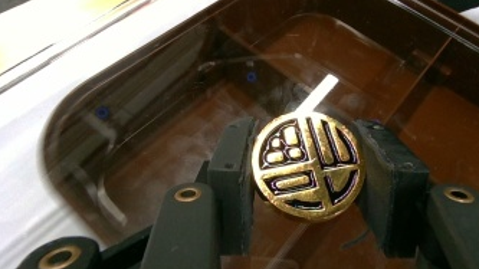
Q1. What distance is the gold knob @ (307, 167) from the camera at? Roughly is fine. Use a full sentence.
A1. From the viewpoint of this photo, the gold knob @ (307, 167) is 8cm away.

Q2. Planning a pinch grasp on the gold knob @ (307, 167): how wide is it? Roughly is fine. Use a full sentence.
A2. The gold knob @ (307, 167) is roughly 3cm across.

